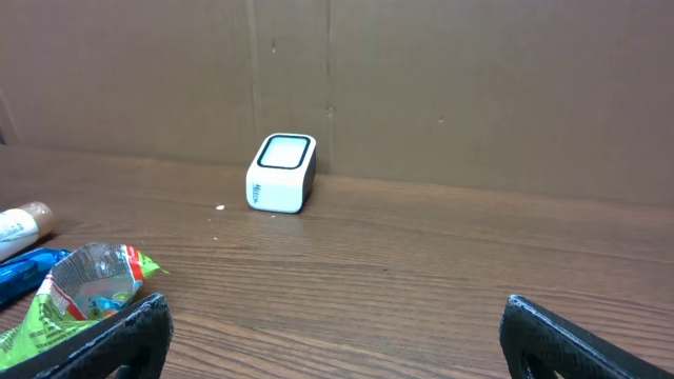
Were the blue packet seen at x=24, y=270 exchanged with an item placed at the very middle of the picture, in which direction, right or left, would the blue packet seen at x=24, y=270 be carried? Right.
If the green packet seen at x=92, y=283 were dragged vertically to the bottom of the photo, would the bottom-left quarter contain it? Yes.
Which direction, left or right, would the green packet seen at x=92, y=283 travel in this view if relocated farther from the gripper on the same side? Left.
